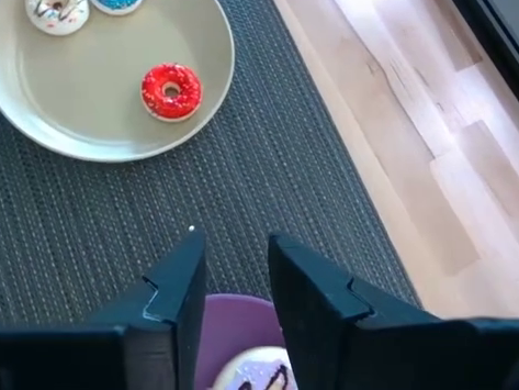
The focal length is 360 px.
How much jaw opening does the red mini donut located at 171,106 require in cm?

4.7 centimetres

What distance is the yellow plate located at 61,80 from the camera at in cm?

29.1 centimetres

Please report the distance between the lens and the purple plate located at 239,320. Report lengths in cm.

25.7 centimetres

